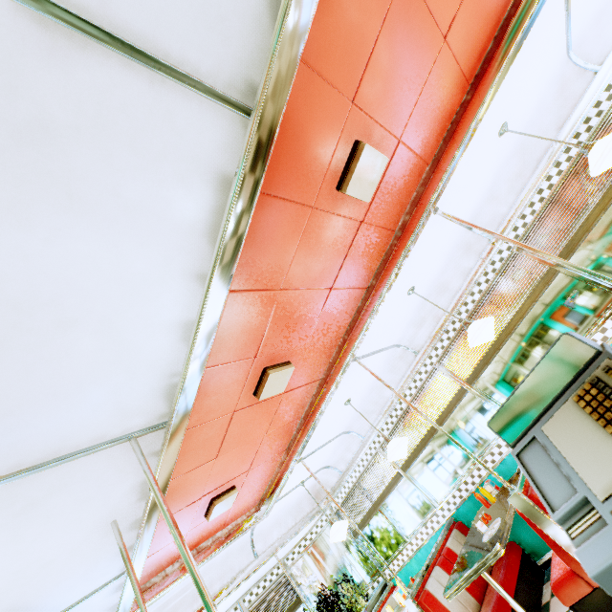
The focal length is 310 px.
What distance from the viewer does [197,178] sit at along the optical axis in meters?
1.39

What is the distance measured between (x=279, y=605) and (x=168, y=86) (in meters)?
7.62

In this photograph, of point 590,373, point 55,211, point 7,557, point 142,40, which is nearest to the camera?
point 590,373

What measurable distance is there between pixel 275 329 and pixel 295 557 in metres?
6.09

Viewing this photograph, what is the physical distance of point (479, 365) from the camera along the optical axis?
4.41 metres

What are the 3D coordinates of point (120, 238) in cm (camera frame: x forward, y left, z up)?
(131, 79, 29)

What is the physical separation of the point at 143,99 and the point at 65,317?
948 millimetres

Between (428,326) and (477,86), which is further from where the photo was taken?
(428,326)

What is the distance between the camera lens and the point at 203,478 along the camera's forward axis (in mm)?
3207

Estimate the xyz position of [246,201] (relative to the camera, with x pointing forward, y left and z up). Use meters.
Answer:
(1.51, 0.30, 0.52)

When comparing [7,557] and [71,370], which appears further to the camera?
[7,557]

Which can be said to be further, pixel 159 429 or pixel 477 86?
pixel 477 86

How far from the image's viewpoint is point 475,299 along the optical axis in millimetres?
4422

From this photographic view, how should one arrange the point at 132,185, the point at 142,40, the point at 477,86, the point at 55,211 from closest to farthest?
the point at 142,40 → the point at 55,211 → the point at 132,185 → the point at 477,86

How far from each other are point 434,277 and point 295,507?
4978 millimetres

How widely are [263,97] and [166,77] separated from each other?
38 cm

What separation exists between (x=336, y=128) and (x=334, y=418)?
4085 mm

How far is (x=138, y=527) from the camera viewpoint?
265 cm

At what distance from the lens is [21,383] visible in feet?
4.45

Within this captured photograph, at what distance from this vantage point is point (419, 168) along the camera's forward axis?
282cm

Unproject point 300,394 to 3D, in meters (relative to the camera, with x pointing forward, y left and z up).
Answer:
(3.73, 0.06, -1.08)

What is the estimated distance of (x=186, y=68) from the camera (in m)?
1.15

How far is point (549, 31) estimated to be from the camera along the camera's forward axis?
2824 mm
